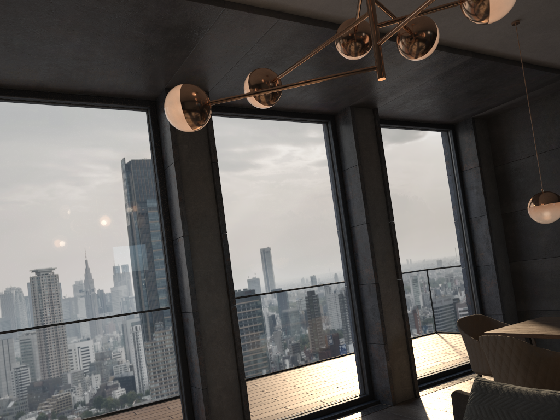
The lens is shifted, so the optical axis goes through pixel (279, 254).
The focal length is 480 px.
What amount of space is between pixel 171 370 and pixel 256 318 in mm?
883

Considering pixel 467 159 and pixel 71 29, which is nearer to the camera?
pixel 71 29

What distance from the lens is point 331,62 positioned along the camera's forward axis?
381 centimetres

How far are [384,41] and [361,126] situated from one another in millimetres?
3250

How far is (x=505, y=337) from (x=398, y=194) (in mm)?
2766

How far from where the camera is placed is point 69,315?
11.8 ft

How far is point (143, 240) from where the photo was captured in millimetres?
3933

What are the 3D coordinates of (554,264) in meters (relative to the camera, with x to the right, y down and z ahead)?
(3.12, 0.12, 5.49)

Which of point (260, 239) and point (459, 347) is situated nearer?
point (260, 239)

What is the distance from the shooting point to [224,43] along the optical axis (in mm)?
3288

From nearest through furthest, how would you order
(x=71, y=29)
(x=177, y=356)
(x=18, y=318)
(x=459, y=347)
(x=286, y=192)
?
1. (x=71, y=29)
2. (x=18, y=318)
3. (x=177, y=356)
4. (x=286, y=192)
5. (x=459, y=347)

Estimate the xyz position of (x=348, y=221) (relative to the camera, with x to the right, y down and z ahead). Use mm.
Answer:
(706, -337, 5009)

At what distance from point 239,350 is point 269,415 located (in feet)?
2.68

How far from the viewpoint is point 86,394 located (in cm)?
359

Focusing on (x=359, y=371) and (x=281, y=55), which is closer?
(x=281, y=55)

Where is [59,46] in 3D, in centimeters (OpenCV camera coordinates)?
(-139, -131, 305)

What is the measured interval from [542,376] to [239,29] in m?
2.87

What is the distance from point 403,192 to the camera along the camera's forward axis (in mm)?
5532

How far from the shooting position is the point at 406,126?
564 cm

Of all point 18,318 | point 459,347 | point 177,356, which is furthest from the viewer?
point 459,347

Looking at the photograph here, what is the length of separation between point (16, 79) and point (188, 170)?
4.43 ft

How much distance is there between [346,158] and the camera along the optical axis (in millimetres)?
4965

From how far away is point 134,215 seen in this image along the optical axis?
3.92 meters
